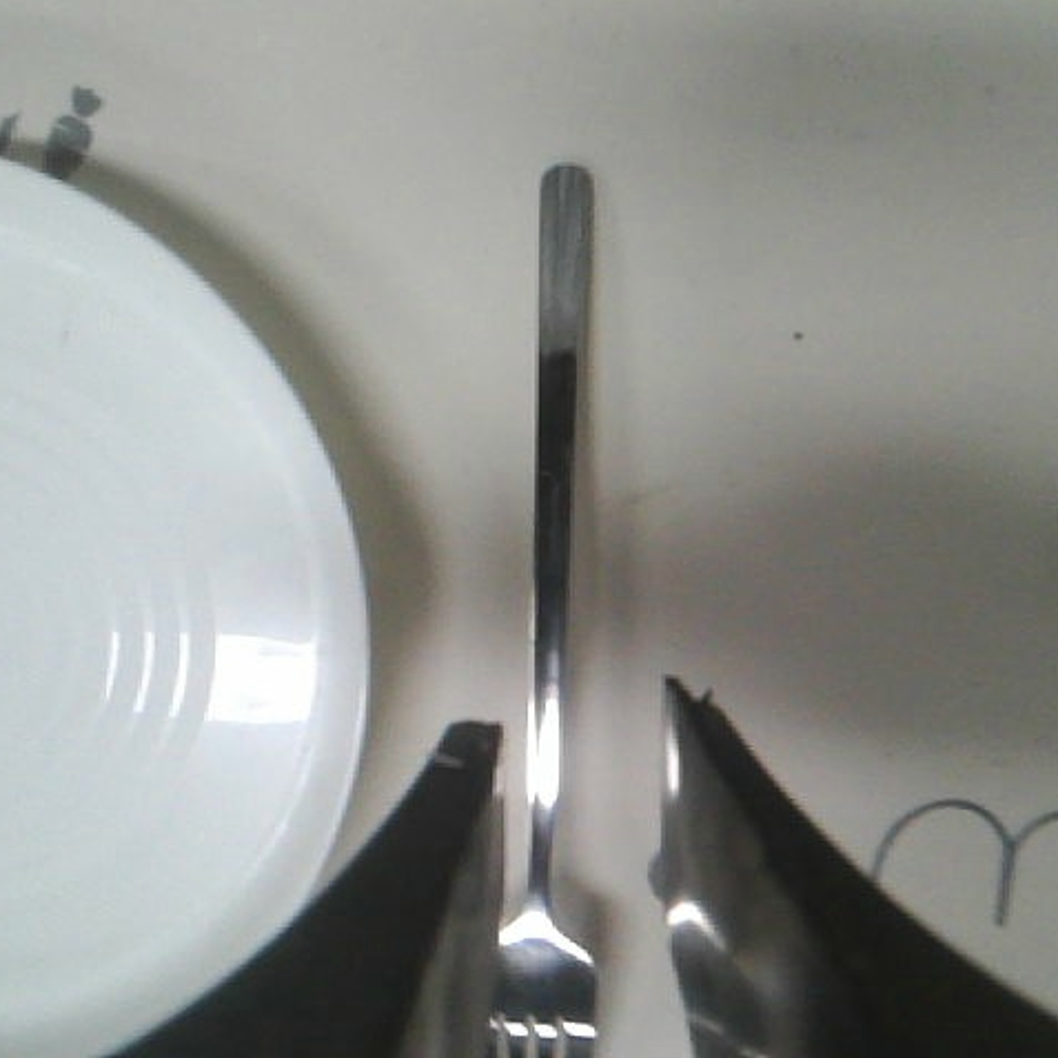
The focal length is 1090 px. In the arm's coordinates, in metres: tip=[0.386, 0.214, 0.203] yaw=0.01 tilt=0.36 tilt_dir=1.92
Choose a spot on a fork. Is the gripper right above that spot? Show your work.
Fork: at (544, 997)
Going straight down, the gripper lands at: (653, 660)
Gap right in the image ≈ -0.020 m
Gap up in the image ≈ -0.059 m
Image right, in the arm's axes = (cos(yaw), sin(yaw)) = (cos(0.01), sin(0.01)) = (1.000, 0.010)
Image up, in the arm's axes = (-sin(yaw), cos(yaw)) = (-0.010, 1.000)
Move = gap right · image right + gap up · image up = -0.020 · (1.000, 0.010) + (-0.059) · (-0.010, 1.000) = (-0.019, -0.059) m
New position = tip + move = (0.386, 0.214) + (-0.019, -0.059) = (0.367, 0.155) m
Length of the move = √((-0.019)² + (-0.059)²) = 0.062 m
Lined up (within 0.02 m)? 0.062 ≥ 0.02, so no
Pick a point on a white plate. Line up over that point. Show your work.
White plate: at (116, 593)
Going straight down, the gripper lands at: (653, 660)
Gap right in the image ≈ -0.101 m
Gap up in the image ≈ 0.014 m
Image right, in the arm's axes = (cos(yaw), sin(yaw)) = (cos(0.01), sin(0.01)) = (1.000, 0.010)
Image up, in the arm's axes = (-sin(yaw), cos(yaw)) = (-0.010, 1.000)
Move = gap right · image right + gap up · image up = -0.101 · (1.000, 0.010) + 0.014 · (-0.010, 1.000) = (-0.101, 0.013) m
New position = tip + move = (0.386, 0.214) + (-0.101, 0.013) = (0.285, 0.227) m
Length of the move = √((-0.101)² + 0.013²) = 0.102 m
Lined up already (within 0.02 m)? 0.102 ≥ 0.02, so no
